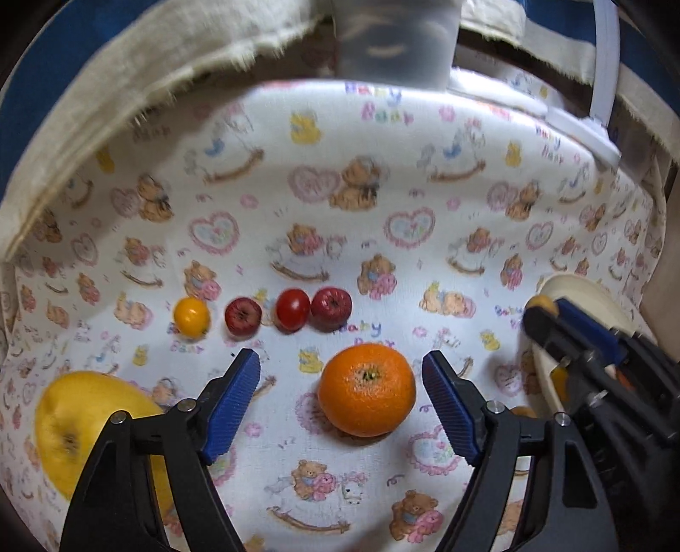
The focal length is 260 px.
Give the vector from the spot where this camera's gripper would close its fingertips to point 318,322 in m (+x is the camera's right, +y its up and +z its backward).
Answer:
(-0.014, 0.007, -0.051)

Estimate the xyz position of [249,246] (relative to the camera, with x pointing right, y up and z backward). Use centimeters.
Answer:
(-6.0, 2.5, -16.8)

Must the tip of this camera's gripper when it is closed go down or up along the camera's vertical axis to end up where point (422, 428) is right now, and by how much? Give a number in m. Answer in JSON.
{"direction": "down", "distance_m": 0.050}

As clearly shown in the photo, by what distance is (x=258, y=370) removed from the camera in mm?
114

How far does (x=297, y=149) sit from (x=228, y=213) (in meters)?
0.061

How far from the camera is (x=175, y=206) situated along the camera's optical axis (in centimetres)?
13.9

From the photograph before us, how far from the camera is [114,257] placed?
15.2 cm

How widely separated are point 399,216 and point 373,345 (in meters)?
0.086

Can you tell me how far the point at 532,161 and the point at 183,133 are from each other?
222 mm

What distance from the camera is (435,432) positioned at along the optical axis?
128 mm

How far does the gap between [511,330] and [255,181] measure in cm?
21.7

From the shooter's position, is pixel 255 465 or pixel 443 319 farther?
pixel 443 319

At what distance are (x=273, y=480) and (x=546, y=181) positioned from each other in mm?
270

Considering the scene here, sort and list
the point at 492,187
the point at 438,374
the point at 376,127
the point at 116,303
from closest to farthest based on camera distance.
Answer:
the point at 438,374 → the point at 376,127 → the point at 492,187 → the point at 116,303

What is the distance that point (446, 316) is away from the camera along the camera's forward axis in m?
0.187

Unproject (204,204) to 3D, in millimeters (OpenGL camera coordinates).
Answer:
(-83, 49, -142)

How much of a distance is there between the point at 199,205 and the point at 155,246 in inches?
2.11

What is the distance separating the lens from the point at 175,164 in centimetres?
11.8

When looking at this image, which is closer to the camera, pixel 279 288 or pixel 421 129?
pixel 421 129

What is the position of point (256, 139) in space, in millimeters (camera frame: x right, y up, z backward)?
(-42, 75, -116)

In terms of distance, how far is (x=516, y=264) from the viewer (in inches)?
7.99

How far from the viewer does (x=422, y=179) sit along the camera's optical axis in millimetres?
143

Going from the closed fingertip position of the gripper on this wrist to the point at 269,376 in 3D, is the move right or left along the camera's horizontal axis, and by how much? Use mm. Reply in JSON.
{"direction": "left", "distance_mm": 43}

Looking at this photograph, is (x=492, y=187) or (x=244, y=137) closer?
(x=244, y=137)

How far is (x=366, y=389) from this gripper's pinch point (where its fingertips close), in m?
0.027

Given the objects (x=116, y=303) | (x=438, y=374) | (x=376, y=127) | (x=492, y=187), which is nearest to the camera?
(x=438, y=374)

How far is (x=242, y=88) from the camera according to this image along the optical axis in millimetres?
101
